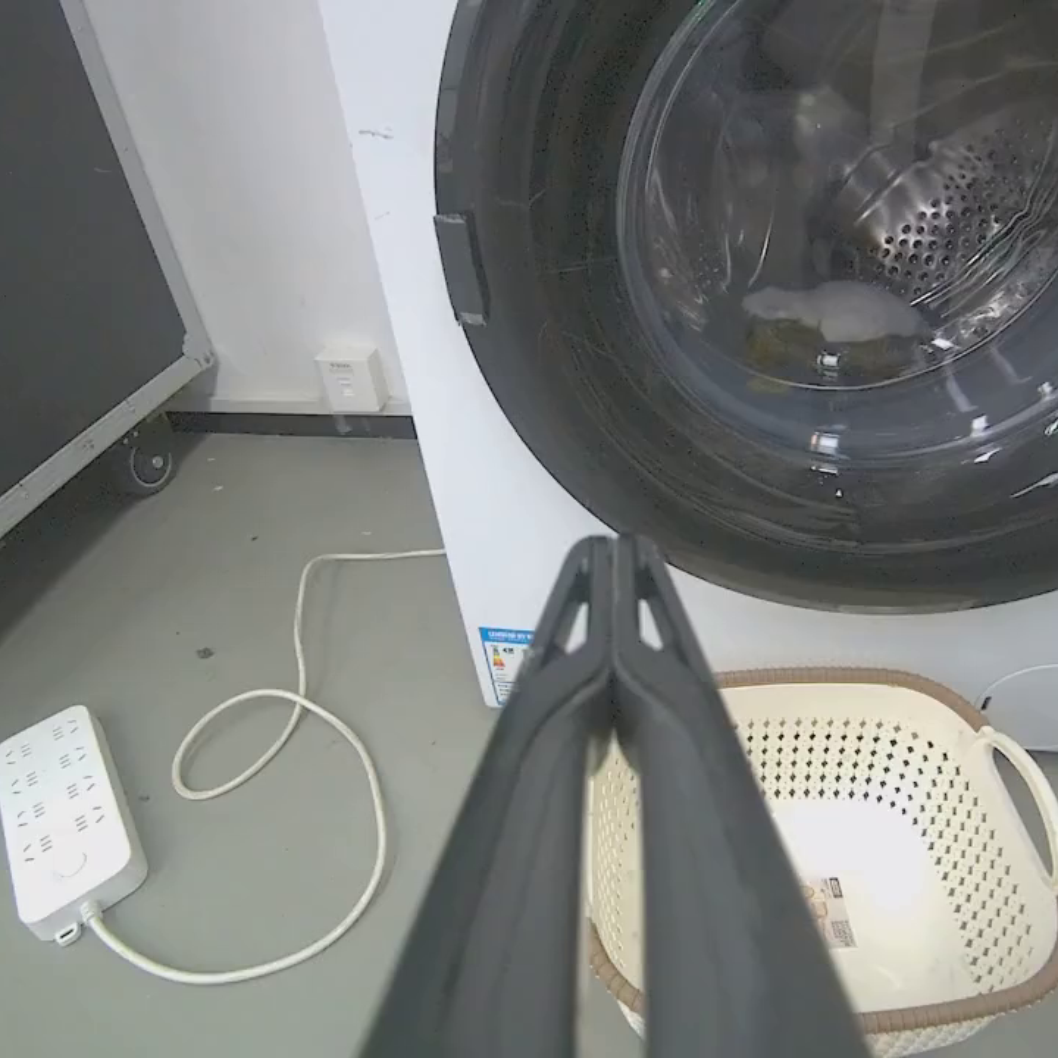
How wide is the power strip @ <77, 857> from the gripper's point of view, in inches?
4 inches.

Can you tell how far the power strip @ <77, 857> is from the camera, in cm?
61 centimetres.

